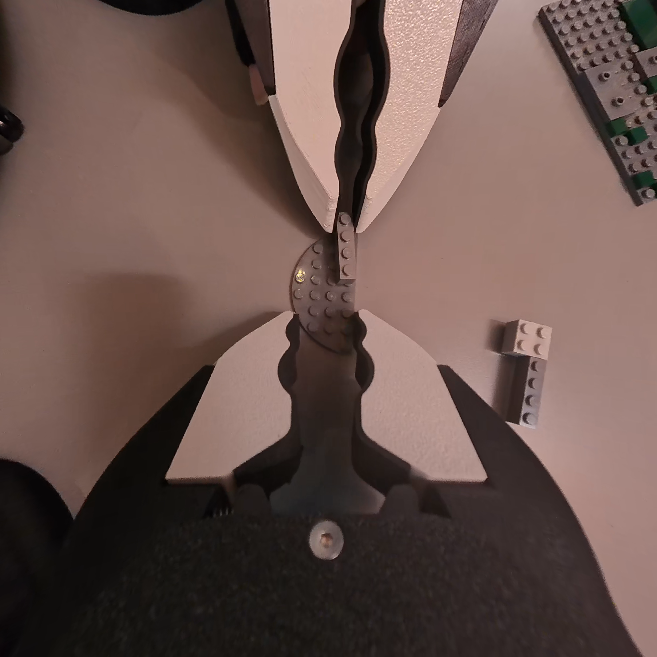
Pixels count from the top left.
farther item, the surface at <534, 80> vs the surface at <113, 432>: The surface at <534, 80>.
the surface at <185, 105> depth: 162 millimetres.
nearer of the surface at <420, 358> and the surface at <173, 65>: The surface at <420, 358>.
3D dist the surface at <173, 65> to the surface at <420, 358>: 206 millimetres.
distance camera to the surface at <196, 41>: 167 millimetres.
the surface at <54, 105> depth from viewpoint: 159 millimetres.
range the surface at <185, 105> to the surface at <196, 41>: 40 millimetres.
